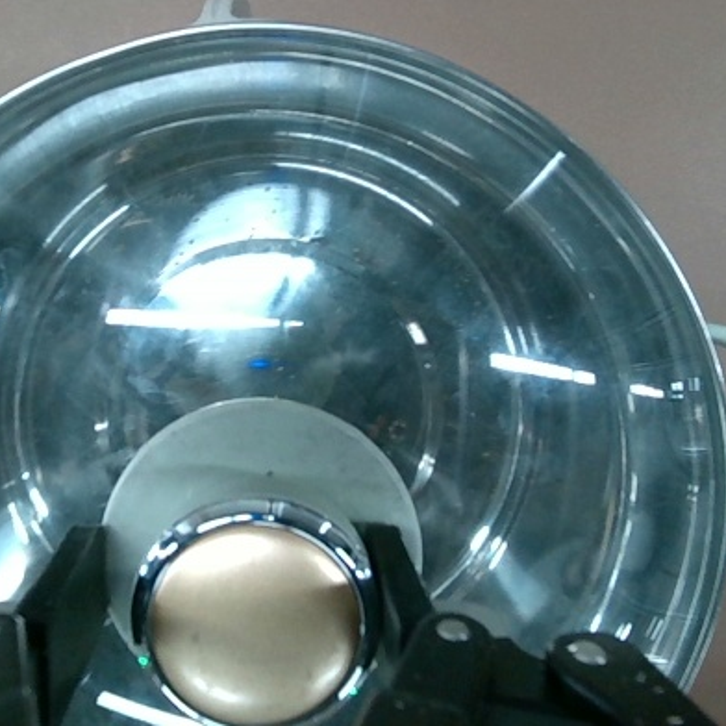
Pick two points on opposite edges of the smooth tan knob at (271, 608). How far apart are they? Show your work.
Actual size ≈ 3.9 cm
Edges: (179, 694), (331, 553)
Size in pixels = √((331 - 179)² + (694 - 553)²) = 207 px
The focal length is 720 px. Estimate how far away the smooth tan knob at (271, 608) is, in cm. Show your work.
Depth = focal length × actual size / size in pixels = 720 × 3.9 / 207 = 13.6 cm
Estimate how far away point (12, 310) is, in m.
0.186
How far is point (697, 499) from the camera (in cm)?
17.6
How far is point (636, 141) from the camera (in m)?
0.316
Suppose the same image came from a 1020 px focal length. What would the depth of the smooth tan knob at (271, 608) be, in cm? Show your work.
Depth = focal length × actual size / size in pixels = 1020 × 3.9 / 207 = 19.2 cm
